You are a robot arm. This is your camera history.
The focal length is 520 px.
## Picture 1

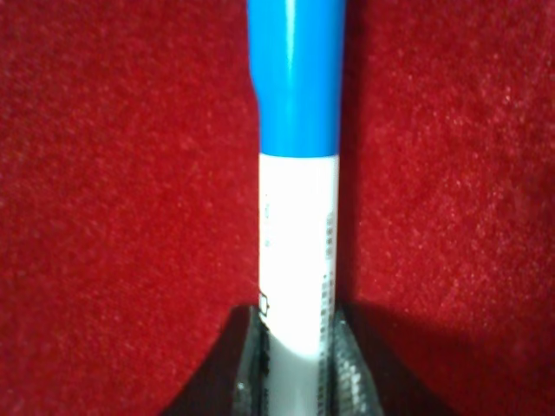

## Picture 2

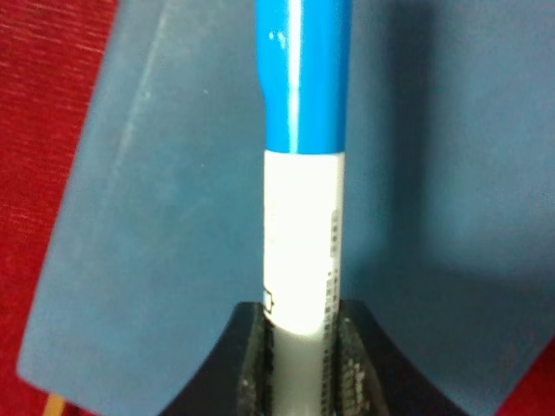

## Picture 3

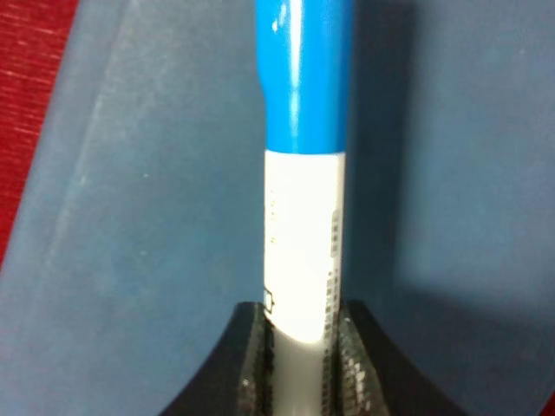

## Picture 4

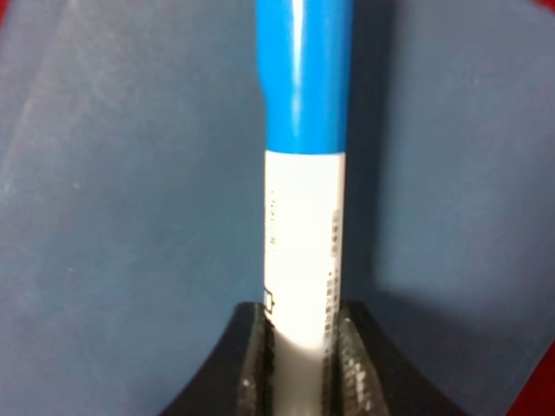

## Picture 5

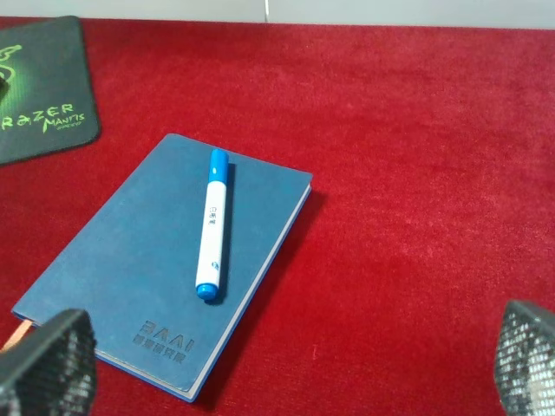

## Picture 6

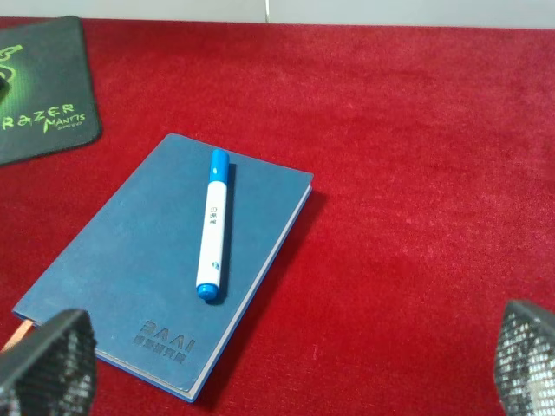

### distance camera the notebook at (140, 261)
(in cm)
41.1 centimeters.

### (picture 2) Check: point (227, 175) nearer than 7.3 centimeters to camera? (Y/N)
N.

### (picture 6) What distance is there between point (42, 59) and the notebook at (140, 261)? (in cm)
Roughly 33.6 centimeters.

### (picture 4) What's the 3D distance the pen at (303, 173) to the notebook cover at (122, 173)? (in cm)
Around 5.5 centimeters.

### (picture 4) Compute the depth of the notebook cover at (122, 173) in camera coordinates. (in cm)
It's 12.8 centimeters away.

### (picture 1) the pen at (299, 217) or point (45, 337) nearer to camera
Pretty sure it's the pen at (299, 217).

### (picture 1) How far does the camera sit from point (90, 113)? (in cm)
I'd estimate 11.3 centimeters.

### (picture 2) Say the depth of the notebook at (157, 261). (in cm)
About 16.7 centimeters from the camera.

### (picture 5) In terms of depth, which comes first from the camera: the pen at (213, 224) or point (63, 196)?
The pen at (213, 224) is in front.

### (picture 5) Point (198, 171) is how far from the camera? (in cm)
It's roughly 47.1 centimeters from the lens.

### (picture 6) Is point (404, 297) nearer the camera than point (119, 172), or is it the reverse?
That would be point (404, 297).

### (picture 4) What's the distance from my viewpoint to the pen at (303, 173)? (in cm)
I'd say 9.3 centimeters.

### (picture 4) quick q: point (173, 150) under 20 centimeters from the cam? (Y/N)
Y.

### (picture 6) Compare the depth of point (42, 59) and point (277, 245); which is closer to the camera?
Point (277, 245) is the nearer one.

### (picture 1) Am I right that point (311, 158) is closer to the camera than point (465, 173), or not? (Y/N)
Y.

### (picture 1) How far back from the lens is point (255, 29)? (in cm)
9.0 centimeters or so.

